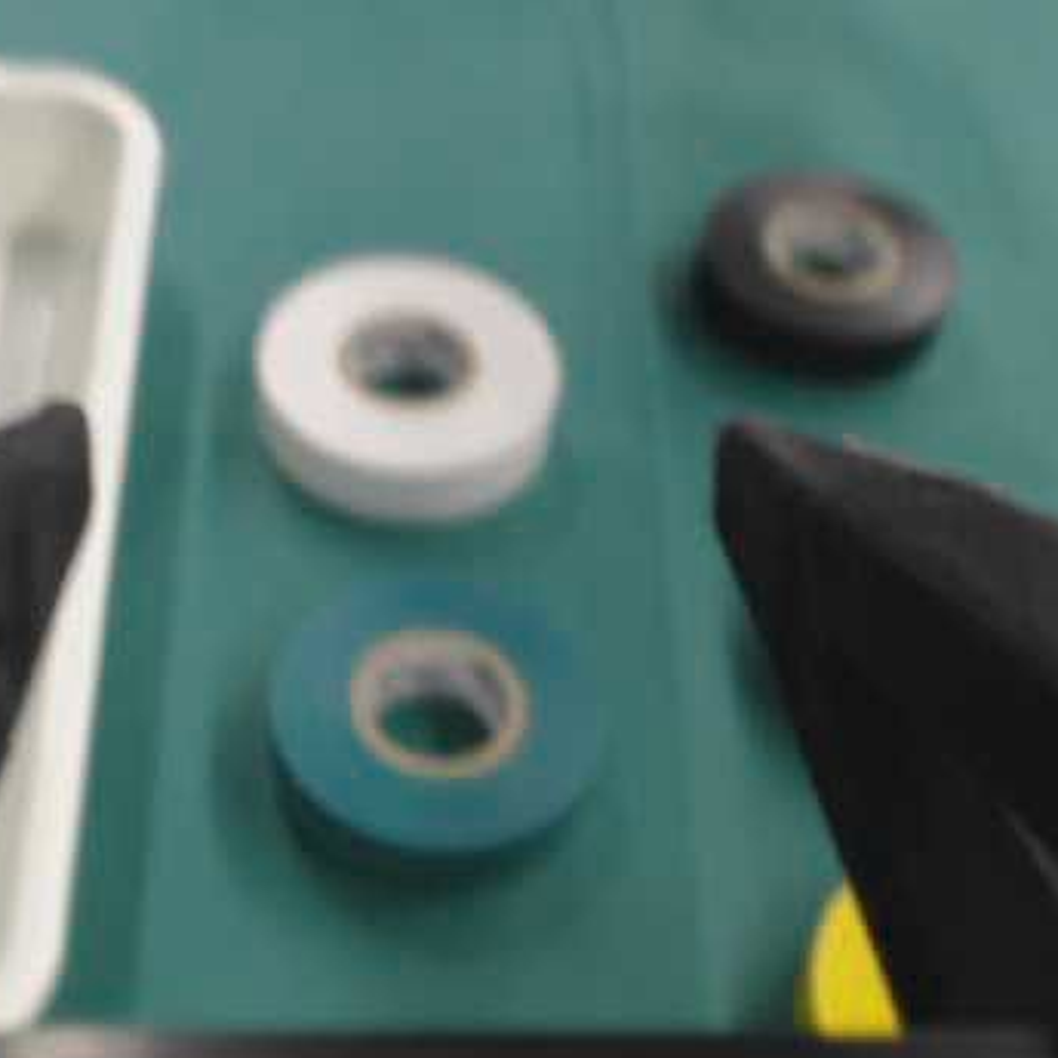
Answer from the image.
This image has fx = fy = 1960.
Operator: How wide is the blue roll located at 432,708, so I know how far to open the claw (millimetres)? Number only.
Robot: 70
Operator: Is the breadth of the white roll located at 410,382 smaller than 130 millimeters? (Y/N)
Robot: Y
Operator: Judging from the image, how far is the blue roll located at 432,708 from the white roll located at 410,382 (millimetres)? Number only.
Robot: 101
